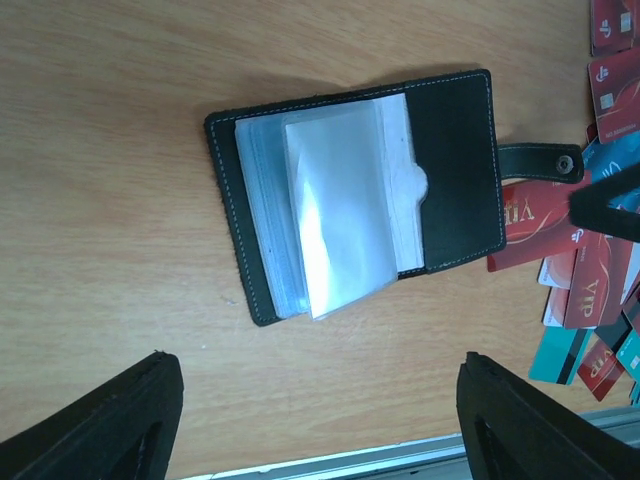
(1) The red VIP card at 614,75, left or right of the fingertips, and how much, in m? Format: JSON Positive means right.
Solution: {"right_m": 0.192}
(2) How far is it from the fingertips to the card holder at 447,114, in m? Format: JSON
Solution: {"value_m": 0.165}
(3) Tool frame: the red VIP card at 614,75's up/down offset from the tool axis, in m? Format: JSON Positive means up.
Solution: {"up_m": 0.056}
(4) How much does the wrist need to advance for the fingertips to be even with the red VIP card at 614,75, in m? Format: JSON
Solution: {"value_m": 0.208}
